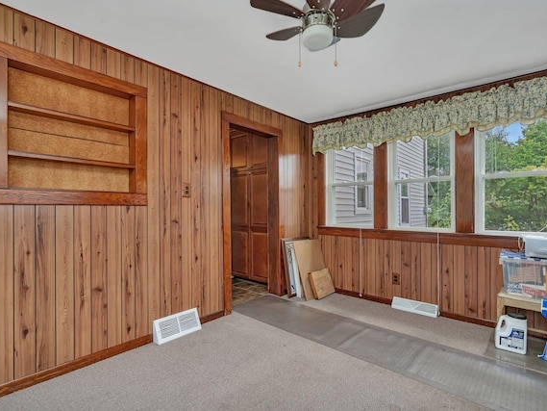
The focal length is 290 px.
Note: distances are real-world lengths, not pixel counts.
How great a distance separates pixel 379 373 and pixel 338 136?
304 centimetres

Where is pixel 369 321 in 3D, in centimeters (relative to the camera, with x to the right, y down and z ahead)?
(107, 129, 318)

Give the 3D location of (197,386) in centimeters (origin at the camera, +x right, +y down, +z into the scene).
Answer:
(-54, 129, 207)

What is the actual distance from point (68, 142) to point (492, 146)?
4080 mm

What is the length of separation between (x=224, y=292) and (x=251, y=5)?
2783mm

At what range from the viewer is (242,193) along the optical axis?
494cm

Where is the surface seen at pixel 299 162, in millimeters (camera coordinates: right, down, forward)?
(415, -683, 4543)

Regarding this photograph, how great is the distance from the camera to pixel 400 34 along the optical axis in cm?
217

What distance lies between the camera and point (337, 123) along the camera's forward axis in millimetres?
4194

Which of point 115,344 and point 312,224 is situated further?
point 312,224

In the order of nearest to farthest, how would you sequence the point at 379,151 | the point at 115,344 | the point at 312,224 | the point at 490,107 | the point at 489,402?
the point at 489,402 → the point at 115,344 → the point at 490,107 → the point at 379,151 → the point at 312,224

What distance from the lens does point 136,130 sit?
261cm

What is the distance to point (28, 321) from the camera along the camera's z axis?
2.05 metres

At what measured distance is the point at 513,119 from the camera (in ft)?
9.32

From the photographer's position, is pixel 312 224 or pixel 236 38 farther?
pixel 312 224

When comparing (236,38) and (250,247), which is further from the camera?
(250,247)

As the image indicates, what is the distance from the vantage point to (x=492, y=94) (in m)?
2.95

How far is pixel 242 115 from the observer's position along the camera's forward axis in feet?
11.9

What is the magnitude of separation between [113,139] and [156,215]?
2.50 ft

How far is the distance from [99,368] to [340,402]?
185 centimetres

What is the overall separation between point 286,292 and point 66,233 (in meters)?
2.83

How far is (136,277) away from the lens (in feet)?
8.57

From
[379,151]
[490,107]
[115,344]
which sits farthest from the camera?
[379,151]
